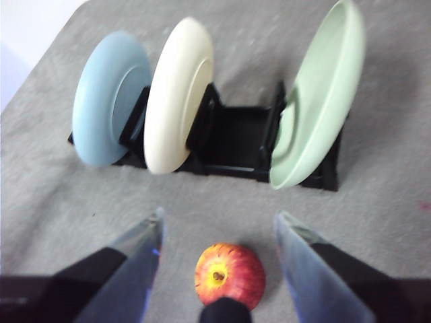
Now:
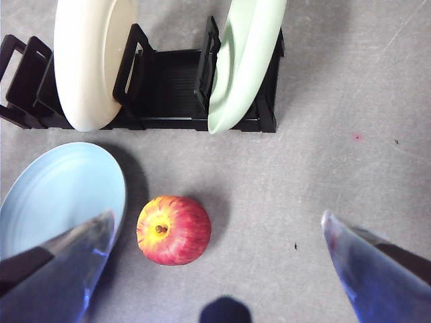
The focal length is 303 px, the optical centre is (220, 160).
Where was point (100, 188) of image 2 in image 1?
hidden
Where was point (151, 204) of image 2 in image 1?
[210, 250]
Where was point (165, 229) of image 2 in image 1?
[222, 276]
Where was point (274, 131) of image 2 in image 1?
[336, 190]
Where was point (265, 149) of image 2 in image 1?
[325, 207]
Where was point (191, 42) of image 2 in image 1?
[257, 99]
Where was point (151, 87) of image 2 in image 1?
[217, 137]
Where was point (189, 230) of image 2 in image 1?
[246, 282]
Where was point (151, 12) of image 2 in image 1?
[223, 71]
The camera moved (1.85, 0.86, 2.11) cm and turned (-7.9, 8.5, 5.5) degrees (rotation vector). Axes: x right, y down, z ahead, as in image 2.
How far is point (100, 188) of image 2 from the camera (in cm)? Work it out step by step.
Same point in image 1: hidden, so can't triangulate
Depth by eye ~ 39.4 cm
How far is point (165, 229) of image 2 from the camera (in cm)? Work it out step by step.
Same point in image 1: (222, 276)
Lens distortion: small
Without the rotation = (222, 276) rotated by (7.9, -8.5, -5.5) degrees = (186, 232)
Parallax in x = 186 - 165 = 21 px
Pixels from centre = 186 - 220 = -34 px
Depth = (focal length * move right - pixels from centre * move ahead) / parallax = (303 * 1.85 - (-34) * 2.11) / 21 = (560.55 - (-71.74)) / 21 = 632.29 / 21 = 30.1 cm
